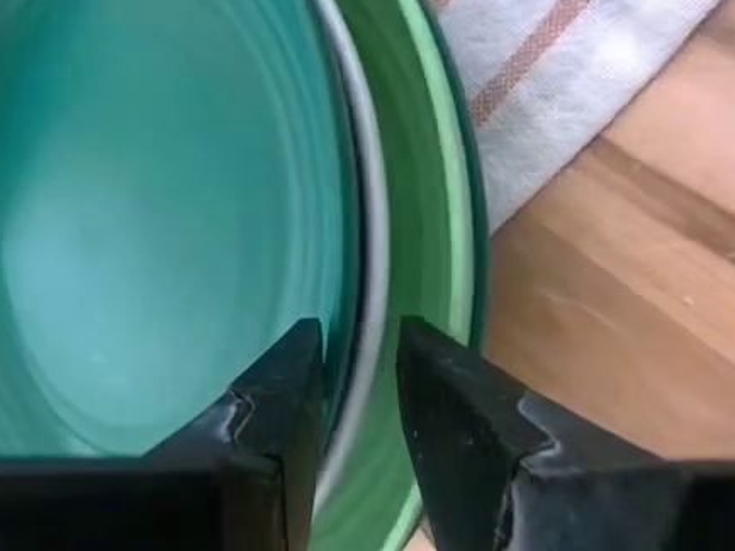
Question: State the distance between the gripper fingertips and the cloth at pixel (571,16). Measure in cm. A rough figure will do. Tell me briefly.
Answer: Close to 9 centimeters.

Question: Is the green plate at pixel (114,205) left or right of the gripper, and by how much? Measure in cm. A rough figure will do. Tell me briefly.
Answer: Around 8 centimeters to the left.

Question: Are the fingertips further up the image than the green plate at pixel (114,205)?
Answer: No.

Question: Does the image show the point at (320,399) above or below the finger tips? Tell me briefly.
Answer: In the image, the point at (320,399) is below the finger tips.

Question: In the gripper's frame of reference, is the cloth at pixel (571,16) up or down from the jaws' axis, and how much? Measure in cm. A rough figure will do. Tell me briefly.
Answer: Go 6 centimeters up.

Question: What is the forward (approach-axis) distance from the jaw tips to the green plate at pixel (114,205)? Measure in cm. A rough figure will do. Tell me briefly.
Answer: That'd be 8 centimeters.

